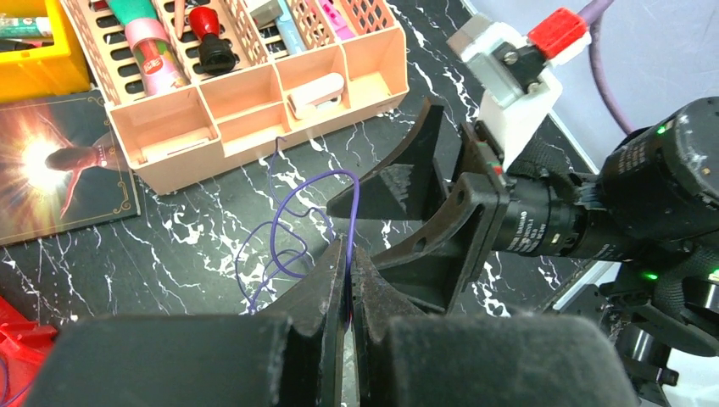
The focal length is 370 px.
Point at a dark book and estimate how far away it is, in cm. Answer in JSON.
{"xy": [68, 191], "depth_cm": 37.9}
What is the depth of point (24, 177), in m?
0.37
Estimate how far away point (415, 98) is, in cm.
51.7
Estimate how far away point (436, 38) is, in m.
0.55
